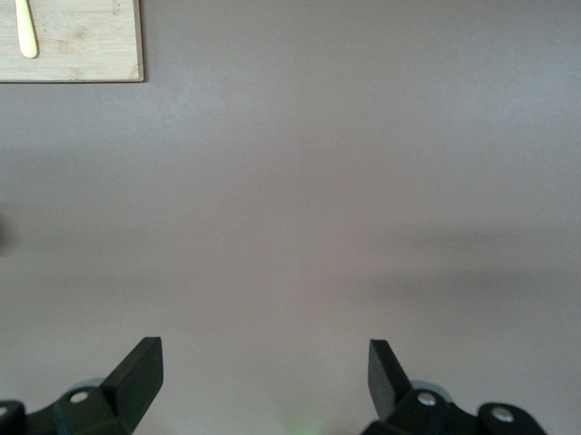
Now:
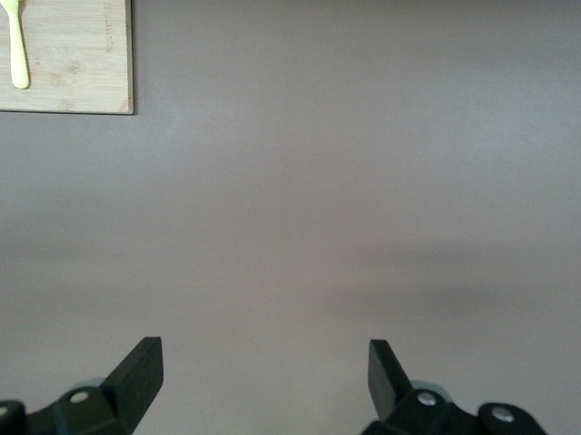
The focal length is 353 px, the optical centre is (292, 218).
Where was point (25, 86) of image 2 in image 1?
[34, 55]
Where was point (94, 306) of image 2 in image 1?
[114, 280]
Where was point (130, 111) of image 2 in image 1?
[140, 77]
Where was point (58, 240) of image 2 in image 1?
[76, 214]
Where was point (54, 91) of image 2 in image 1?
[63, 59]
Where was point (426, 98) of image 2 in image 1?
[457, 51]
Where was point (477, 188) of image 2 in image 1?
[514, 151]
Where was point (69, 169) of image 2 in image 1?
[83, 142]
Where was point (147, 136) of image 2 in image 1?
[159, 104]
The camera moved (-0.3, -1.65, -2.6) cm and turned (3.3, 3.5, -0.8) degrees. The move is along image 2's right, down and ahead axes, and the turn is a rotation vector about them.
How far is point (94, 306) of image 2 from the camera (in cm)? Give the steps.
In image 1: (114, 280)
Lens distortion: small
With the camera's turn undone = (114, 280) rotated by (-3.3, -3.5, 0.8) degrees = (83, 301)
Shift in x = 83 − 94 = -11 px
Pixels from centre = 83 − 292 = -209 px
Depth = (focal length × move right − pixels from centre × move ahead) ÷ shift = (353 × (-0.3) − (-209) × (-2.6)) ÷ (-11) = (-105.9 − 543.4) ÷ (-11) = -649.3 ÷ (-11) = 59.0 cm
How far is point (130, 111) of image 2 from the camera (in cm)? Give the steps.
In image 1: (140, 77)
Lens distortion: small
With the camera's turn undone = (140, 77) rotated by (-3.3, -3.5, 0.8) degrees = (119, 94)
Shift in y = 94 − 111 = -17 px
Pixels from centre = 94 − 218 = -124 px
Depth = (focal length × move down − pixels from centre × move ahead) ÷ shift = (353 × (-1.65) − (-124) × (-2.6)) ÷ (-17) = (-582.45 − 322.4) ÷ (-17) = -904.85 ÷ (-17) = 53.2 cm
